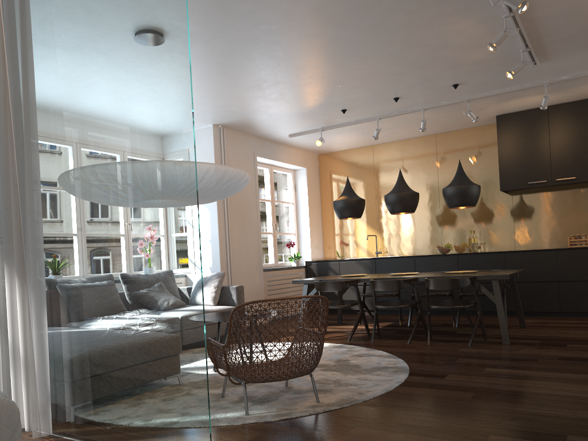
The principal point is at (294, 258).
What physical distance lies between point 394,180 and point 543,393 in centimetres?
559

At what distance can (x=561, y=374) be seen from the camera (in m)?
3.68

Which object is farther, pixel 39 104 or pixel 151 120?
pixel 39 104

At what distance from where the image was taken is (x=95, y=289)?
8.87 ft

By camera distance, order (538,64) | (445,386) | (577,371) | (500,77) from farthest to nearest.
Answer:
(500,77), (538,64), (577,371), (445,386)

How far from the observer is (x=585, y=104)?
21.3 ft

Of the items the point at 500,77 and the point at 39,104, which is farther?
the point at 500,77

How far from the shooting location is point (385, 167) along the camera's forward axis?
27.8 ft

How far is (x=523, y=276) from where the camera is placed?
6.75 meters

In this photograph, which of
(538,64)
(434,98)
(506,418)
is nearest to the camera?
(506,418)

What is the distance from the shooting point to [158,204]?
95.7 inches

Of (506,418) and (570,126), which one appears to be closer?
(506,418)

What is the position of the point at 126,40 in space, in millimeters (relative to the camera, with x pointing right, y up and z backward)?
(-829, 1081, -2516)

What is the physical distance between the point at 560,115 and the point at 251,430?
19.9 feet

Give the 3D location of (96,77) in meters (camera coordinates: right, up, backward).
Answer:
(-1.03, 0.94, -2.65)

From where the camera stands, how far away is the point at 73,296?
9.21 feet

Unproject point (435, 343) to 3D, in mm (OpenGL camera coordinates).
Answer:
(1452, -866, -5210)

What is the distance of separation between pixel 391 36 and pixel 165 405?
3.52m

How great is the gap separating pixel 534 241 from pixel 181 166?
6.36m

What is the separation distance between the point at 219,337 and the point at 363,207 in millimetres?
2701

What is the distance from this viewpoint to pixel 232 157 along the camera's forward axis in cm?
709

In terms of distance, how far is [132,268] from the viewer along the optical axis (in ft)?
8.35

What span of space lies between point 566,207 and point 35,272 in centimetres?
680
